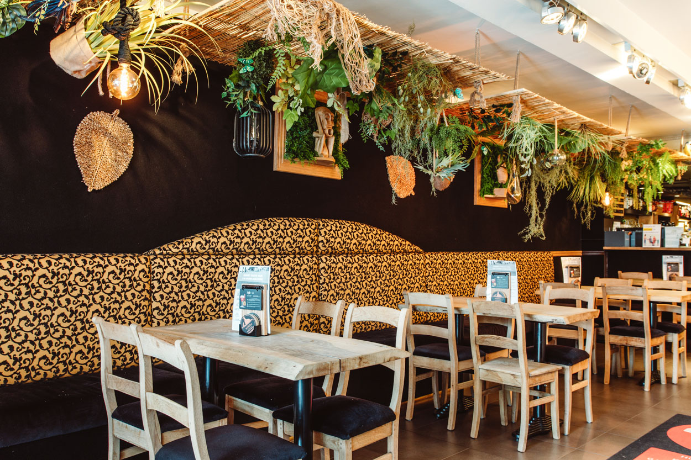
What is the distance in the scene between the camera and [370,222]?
18.1 feet

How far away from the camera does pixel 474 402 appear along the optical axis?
13.2 ft

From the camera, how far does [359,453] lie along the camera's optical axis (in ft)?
11.1

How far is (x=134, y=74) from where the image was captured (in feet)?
10.2

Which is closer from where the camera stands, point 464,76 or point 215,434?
point 215,434

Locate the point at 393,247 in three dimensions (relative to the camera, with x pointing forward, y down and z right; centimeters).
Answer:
(558, 18, 52)

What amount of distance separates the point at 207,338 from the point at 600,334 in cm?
450

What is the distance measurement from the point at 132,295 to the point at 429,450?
2.20 metres

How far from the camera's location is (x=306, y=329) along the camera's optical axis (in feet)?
14.4

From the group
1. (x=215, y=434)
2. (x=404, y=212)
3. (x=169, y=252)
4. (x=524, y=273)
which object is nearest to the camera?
(x=215, y=434)

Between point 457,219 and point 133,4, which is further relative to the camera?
point 457,219

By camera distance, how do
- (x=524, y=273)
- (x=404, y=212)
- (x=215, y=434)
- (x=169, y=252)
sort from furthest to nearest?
(x=524, y=273)
(x=404, y=212)
(x=169, y=252)
(x=215, y=434)

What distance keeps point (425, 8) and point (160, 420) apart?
3.71 metres

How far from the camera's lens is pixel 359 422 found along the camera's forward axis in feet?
7.52

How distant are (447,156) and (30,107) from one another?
3.74 meters

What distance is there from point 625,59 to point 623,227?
5.21m

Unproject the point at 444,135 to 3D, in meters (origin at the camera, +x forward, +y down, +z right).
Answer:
(5.16, -0.94, 0.98)

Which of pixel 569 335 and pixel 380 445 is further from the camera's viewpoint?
pixel 569 335

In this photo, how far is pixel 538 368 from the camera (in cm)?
358

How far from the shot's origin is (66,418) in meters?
2.56

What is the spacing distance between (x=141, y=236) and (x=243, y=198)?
0.91m

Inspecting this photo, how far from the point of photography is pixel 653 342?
5.07 m

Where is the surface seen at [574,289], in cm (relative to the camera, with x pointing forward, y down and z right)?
(433, 50, 190)
